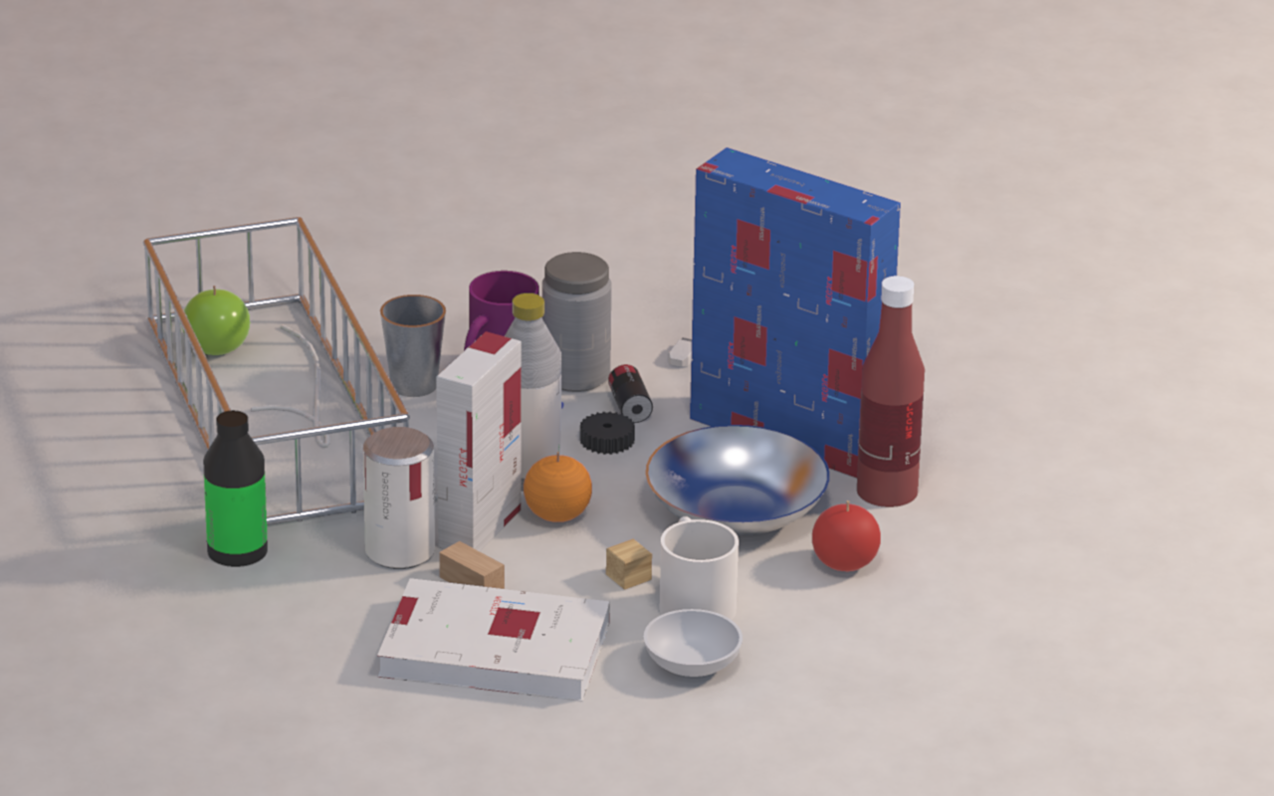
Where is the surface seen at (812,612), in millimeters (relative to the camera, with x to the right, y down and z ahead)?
(163, 199, 3973)

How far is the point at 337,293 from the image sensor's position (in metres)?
4.272

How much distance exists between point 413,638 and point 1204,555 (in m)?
0.768

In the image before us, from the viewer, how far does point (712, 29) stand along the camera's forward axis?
16.484ft

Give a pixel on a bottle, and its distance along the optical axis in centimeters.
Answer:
[892,404], 407.1 centimeters

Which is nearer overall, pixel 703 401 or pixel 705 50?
pixel 703 401

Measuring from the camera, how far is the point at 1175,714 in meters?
3.839

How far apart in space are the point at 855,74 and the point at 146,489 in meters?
1.168

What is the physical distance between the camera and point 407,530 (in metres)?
4.000

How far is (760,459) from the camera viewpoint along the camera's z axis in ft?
13.672

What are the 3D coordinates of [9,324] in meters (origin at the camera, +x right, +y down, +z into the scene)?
(-0.647, -0.075, 4.408)

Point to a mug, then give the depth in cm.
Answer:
[699,567], 390.9 cm

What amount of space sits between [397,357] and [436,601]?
408mm

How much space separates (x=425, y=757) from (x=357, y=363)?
1.960 feet

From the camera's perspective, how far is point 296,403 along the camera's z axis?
4282mm

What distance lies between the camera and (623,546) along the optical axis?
4007 mm

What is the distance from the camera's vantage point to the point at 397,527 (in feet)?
13.112

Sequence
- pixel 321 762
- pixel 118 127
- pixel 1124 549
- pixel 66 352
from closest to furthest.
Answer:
pixel 321 762
pixel 1124 549
pixel 66 352
pixel 118 127

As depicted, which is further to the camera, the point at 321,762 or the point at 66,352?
the point at 66,352
